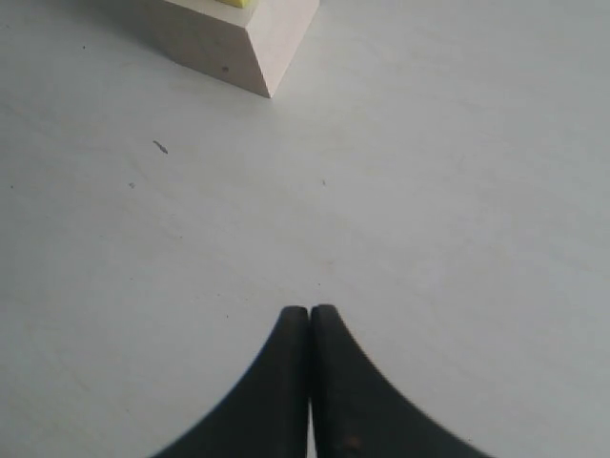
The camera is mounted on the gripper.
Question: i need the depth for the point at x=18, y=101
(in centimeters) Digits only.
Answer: 35.1

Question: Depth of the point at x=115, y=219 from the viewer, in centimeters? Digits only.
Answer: 32.0

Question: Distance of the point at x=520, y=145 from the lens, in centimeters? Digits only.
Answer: 30.2

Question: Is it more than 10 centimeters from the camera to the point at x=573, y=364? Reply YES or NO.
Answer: YES

